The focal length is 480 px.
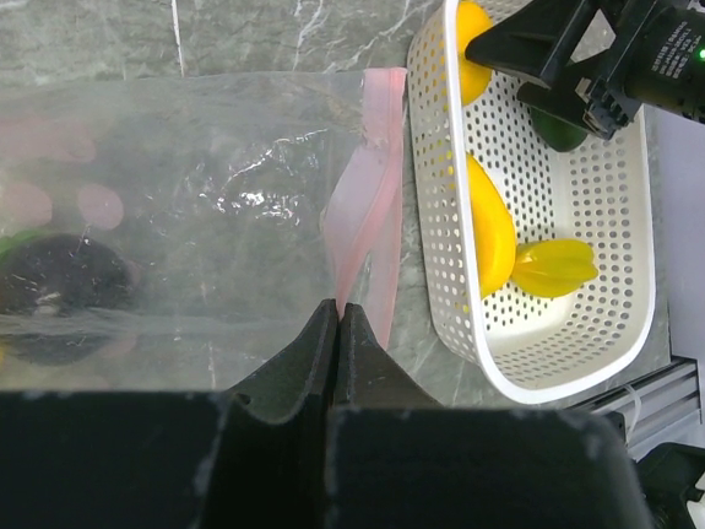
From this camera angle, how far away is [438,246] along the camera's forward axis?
38.6 centimetres

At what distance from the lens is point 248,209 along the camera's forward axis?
349 mm

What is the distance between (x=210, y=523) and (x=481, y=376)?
1.503ft

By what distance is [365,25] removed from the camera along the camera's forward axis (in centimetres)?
39.5

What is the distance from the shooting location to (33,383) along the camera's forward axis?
287 mm

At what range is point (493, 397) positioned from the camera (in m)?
0.471

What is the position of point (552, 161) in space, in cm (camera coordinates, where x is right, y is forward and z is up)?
(21.3, 50.3, 11.0)

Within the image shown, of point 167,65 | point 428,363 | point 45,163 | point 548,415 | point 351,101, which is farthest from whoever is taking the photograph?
point 428,363

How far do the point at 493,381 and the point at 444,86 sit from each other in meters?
0.217

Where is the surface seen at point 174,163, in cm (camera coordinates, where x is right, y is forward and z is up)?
(-12.0, 32.4, 6.8)

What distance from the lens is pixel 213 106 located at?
33.6cm

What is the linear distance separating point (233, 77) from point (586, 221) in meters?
0.376

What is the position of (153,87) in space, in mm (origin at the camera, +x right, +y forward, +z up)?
(-131, 317, 117)

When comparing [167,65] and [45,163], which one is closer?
[45,163]

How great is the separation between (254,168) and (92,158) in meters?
0.104

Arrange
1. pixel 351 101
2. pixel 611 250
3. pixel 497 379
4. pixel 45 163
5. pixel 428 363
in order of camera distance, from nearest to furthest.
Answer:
pixel 45 163, pixel 497 379, pixel 351 101, pixel 428 363, pixel 611 250

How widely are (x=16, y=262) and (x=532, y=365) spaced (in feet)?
1.318

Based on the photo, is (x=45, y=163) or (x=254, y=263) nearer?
(x=45, y=163)

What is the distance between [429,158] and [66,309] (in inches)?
10.79

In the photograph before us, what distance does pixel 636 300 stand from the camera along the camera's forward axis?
46.2 centimetres

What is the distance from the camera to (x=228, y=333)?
13.54 inches

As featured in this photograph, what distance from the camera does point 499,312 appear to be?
46.8cm

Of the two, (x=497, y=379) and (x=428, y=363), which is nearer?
(x=497, y=379)
